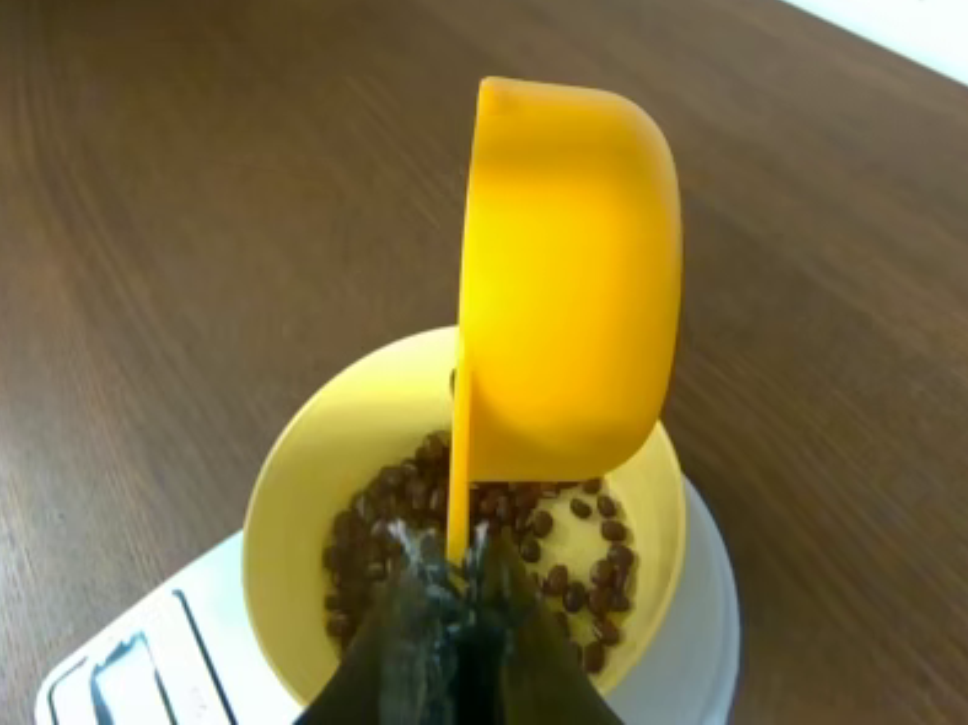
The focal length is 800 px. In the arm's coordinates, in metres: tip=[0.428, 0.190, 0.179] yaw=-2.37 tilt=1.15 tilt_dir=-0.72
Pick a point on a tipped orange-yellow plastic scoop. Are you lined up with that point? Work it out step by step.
Tipped orange-yellow plastic scoop: at (568, 283)
Spot straight below the gripper: below the picture
Offset right in the picture ≈ 0.014 m
Offset up in the picture ≈ 0.029 m
Picture right, in the arm's axes = (cos(yaw), sin(yaw)) = (cos(-2.37), sin(-2.37)) = (-0.717, -0.697)
Picture up, in the arm's axes = (-sin(yaw), cos(yaw)) = (0.697, -0.717)
Move = offset right × picture right + offset up × picture up = 0.014 × (-0.717, -0.697) + 0.029 × (0.697, -0.717) = (0.010, -0.031) m
Target = tip + move = (0.428, 0.190) + (0.010, -0.031) = (0.438, 0.159) m
Length of the move = √(0.010² + (-0.031)²) = 0.033 m
Lined up (within 0.02 m)? 0.033 ≥ 0.02, so no
